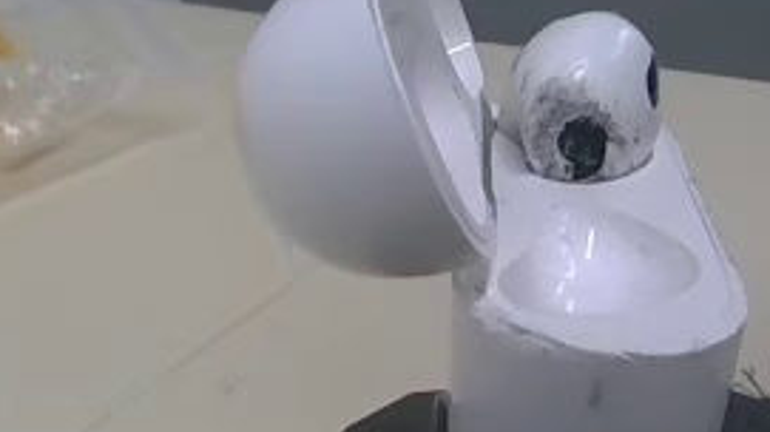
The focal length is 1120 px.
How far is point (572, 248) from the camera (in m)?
0.08
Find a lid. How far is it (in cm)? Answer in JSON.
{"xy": [365, 112], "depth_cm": 7.0}
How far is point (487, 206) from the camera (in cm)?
7.7
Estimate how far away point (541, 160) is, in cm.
8.1
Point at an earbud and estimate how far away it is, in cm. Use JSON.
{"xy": [583, 78], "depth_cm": 7.9}
